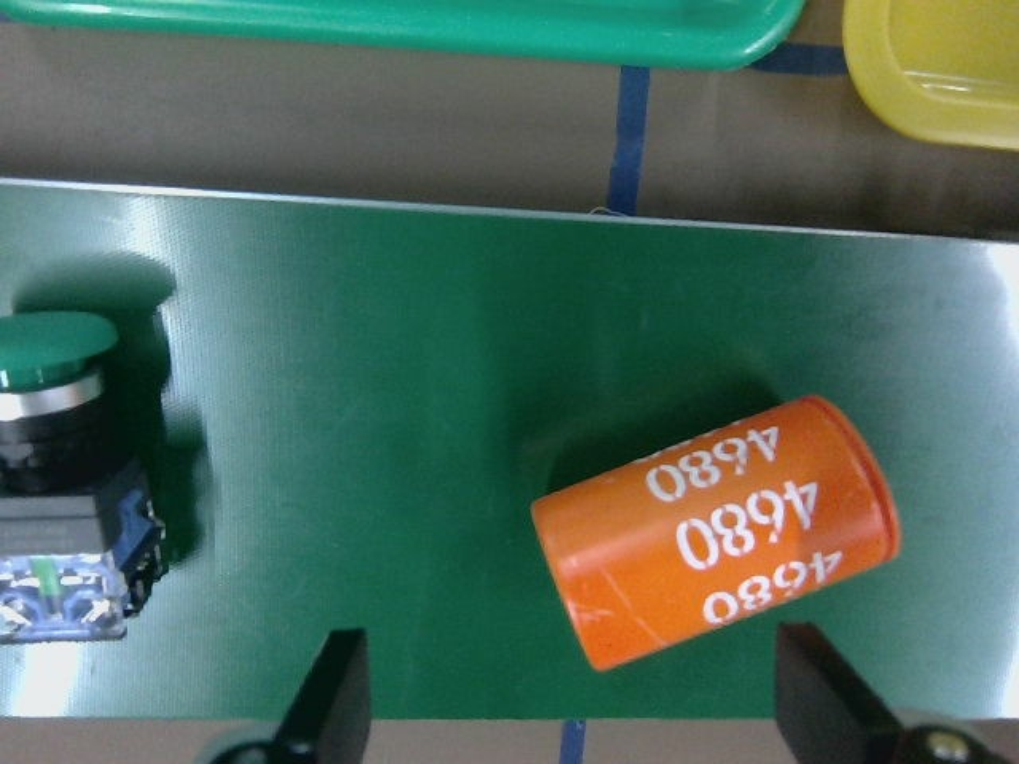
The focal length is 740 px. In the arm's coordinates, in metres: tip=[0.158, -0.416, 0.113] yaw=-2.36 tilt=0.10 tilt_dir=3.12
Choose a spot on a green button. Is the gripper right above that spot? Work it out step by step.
Green button: pixel (48, 349)
Where the gripper would land: (559, 618)
Gap right in the picture ≈ -0.114 m
Gap up in the picture ≈ 0.065 m
Picture right, in the arm's axes = (cos(yaw), sin(yaw)) = (cos(-2.36), sin(-2.36)) = (-0.710, -0.704)
Picture up, in the arm's axes = (-sin(yaw), cos(yaw)) = (0.704, -0.710)
Move = gap right · picture right + gap up · picture up = -0.114 · (-0.710, -0.704) + 0.065 · (0.704, -0.710) = (0.127, 0.034) m
New position = tip + move = (0.158, -0.416) + (0.127, 0.034) = (0.285, -0.382) m
Distance to move = √(0.127² + 0.034²) = 0.131 m
Lined up (within 0.02 m)? 0.131 ≥ 0.02, so no
